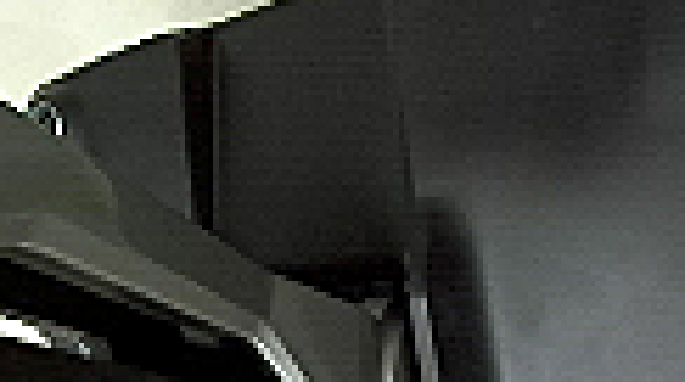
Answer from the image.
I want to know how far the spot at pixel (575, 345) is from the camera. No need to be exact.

318 mm

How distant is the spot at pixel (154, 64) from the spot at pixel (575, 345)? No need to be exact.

397 mm

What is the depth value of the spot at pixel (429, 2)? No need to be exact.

343 mm

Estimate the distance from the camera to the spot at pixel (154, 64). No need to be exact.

449 mm

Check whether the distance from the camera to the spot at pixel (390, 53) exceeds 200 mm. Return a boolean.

True

